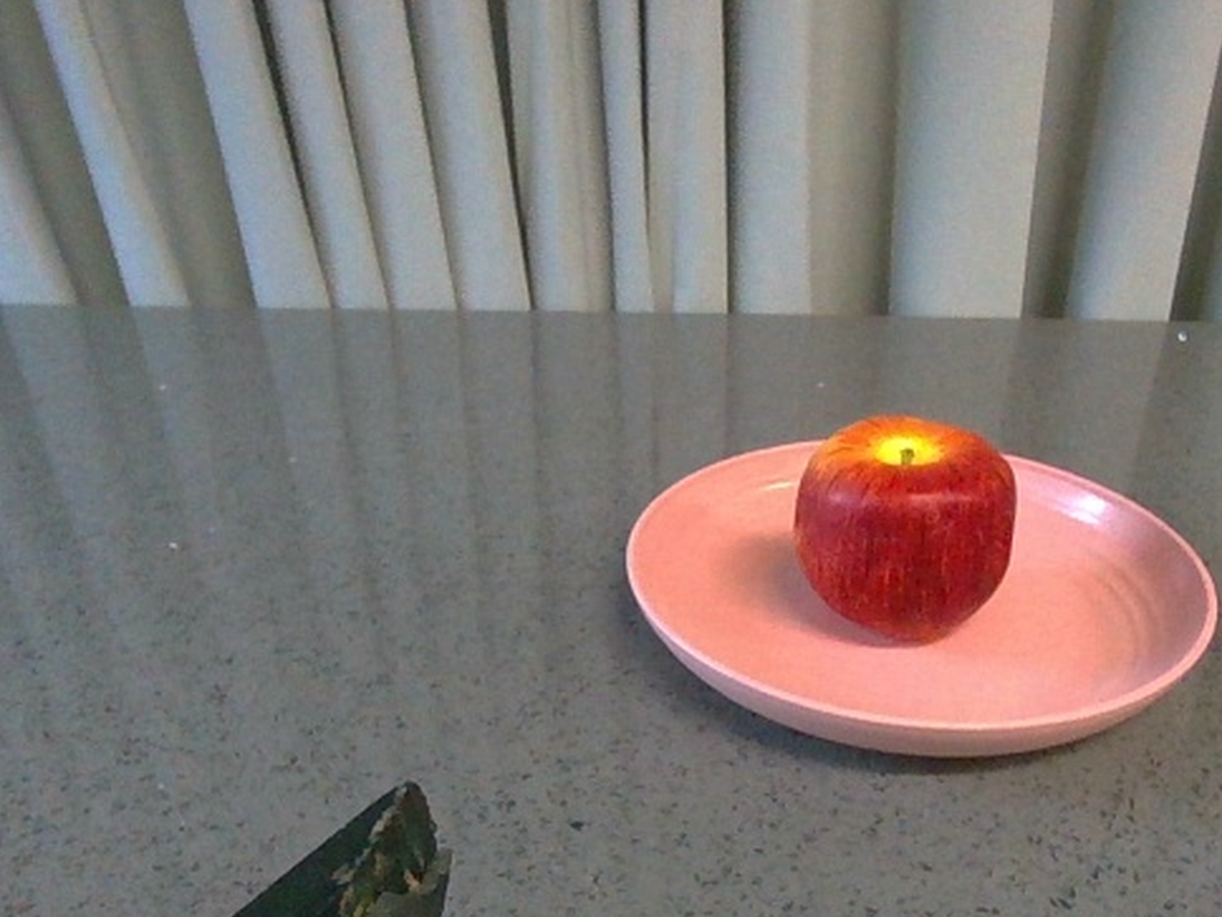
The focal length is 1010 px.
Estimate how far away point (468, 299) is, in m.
0.718
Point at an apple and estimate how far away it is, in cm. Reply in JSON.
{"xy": [905, 501], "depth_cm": 29.9}
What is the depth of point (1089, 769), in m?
0.288
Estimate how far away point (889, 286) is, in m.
0.742
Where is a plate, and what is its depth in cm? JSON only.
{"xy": [1099, 615], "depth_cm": 34.9}
